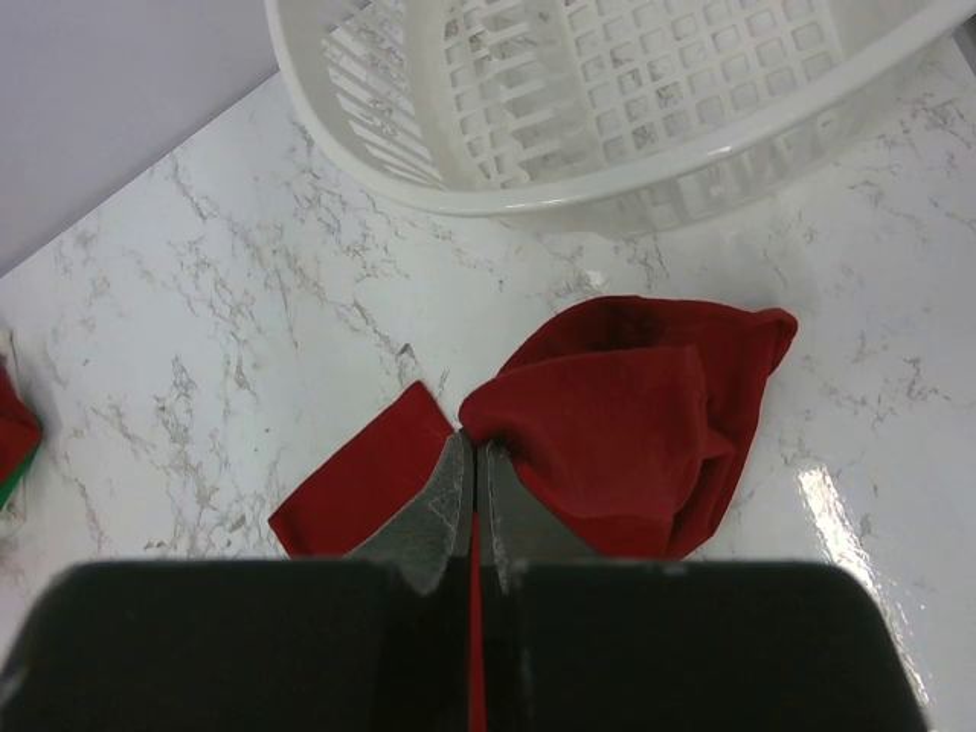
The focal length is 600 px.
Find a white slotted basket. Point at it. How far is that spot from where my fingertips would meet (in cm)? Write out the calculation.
Where the fingertips would meet: at (477, 451), depth ≈ 14.9 cm
White slotted basket: at (615, 118), depth ≈ 42.3 cm
Ahead = object depth − fingertip depth = 42.3 − 14.9 = 27.4 cm
Right of the fingertips ≈ 9.5 cm
Down from the fingertips ≈ -19.8 cm
Total distance = √(ahead² + right² + down²) = √(27.4² + 9.5² + (-19.8)²) = 35.1 cm
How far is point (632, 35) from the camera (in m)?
0.423
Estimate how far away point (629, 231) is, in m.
0.406
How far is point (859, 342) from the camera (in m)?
0.351
